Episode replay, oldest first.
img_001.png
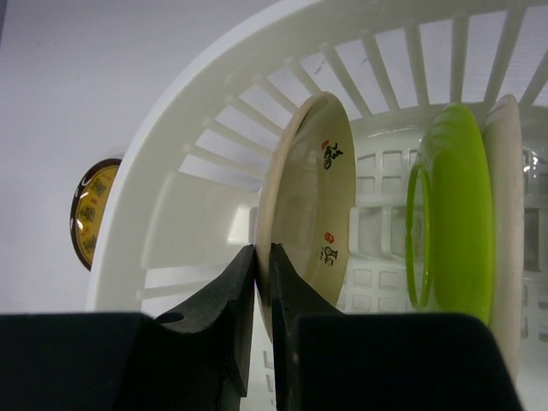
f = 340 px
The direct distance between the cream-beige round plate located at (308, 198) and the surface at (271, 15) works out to nine centimetres.
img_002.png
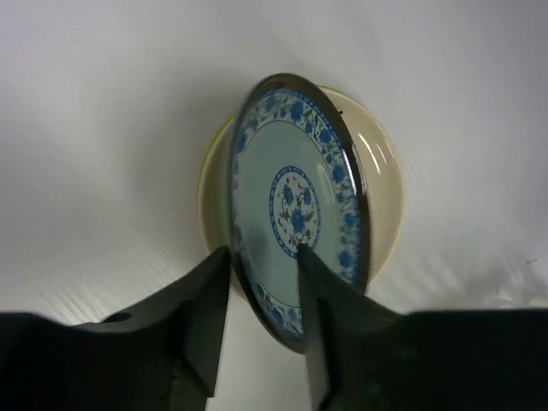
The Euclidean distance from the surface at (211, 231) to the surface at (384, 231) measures fifteen centimetres.
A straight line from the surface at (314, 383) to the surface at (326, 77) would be twenty-two centimetres long.
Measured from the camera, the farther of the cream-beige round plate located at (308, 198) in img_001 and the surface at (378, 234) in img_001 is the surface at (378, 234) in img_001.
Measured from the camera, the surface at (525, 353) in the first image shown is twenty-four centimetres away.
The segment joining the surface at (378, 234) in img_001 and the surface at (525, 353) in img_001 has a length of thirteen centimetres.
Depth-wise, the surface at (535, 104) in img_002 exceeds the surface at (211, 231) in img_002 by thirteen centimetres.
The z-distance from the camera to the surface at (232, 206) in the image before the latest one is thirty centimetres.
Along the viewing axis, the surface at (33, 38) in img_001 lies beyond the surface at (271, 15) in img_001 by forty centimetres.
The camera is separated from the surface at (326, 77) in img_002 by twenty-six centimetres.
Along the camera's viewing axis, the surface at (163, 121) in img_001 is twenty centimetres out.
